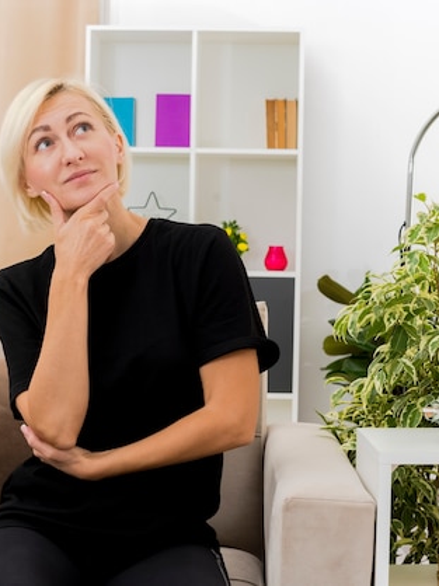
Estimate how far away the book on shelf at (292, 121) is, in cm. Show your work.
Opposite edges: (291, 99), (291, 149)
Actual size ~ 19.3 cm
Size in pixels = 149 - 99 = 50 px
Focal length ~ 900 px
Distance = focal length * actual size / size in pixels = 900 * 19.3 / 50 = 347.4 cm
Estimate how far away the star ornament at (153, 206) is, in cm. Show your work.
Opposite edges: (128, 209), (177, 209)
Actual size ~ 20.0 cm
Size in pixels = 177 - 128 = 49 px
Distance = focal length * actual size / size in pixels = 900 * 20.0 / 49 = 367.3 cm
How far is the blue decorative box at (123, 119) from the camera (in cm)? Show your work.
Opposite edges: (107, 97), (134, 146)
Actual size ~ 22.1 cm
Size in pixels = sqrt((134 - 107)**2 + (146 - 97)**2) = 56 px
Distance = focal length * actual size / size in pixels = 900 * 22.1 / 56 = 355.2 cm
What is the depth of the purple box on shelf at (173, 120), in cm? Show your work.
Opposite edges: (173, 93), (172, 147)
Actual size ~ 21.2 cm
Size in pixels = sqrt((173 - 172)**2 + (147 - 93)**2) = 54 px
Distance = focal length * actual size / size in pixels = 900 * 21.2 / 54 = 353.3 cm
